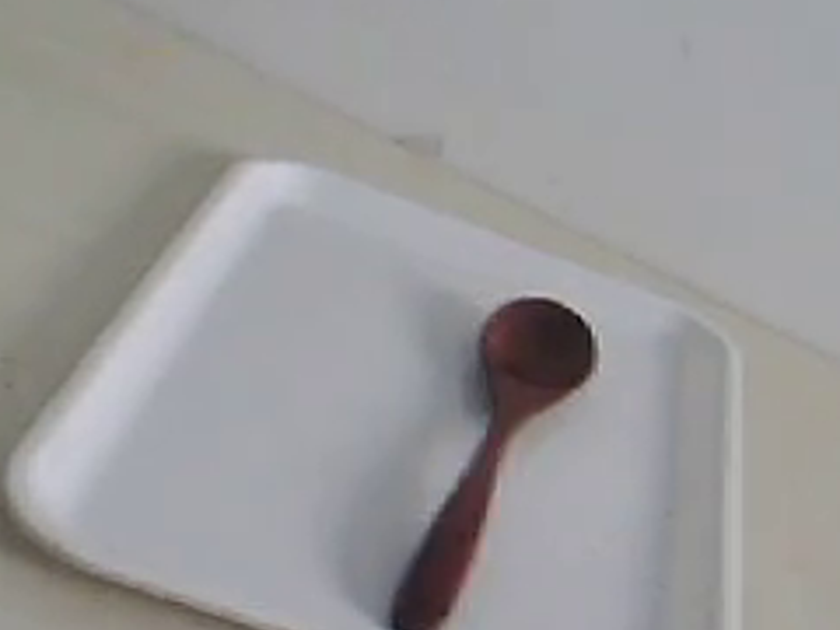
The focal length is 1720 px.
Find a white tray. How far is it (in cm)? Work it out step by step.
Location: (243, 460)
Edges: (102, 336), (736, 548)
Apparent size = sqrt((736 - 102)^2 + (548 - 336)^2) = 669 px
Physical size: about 19.5 cm
Depth = focal length * physical size / apparent size = 1720 * 19.5 / 669 = 50.1 cm
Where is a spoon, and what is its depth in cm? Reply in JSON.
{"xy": [540, 348], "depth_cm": 57.4}
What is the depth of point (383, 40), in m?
0.688
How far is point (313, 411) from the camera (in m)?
0.517
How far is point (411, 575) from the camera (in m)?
0.459
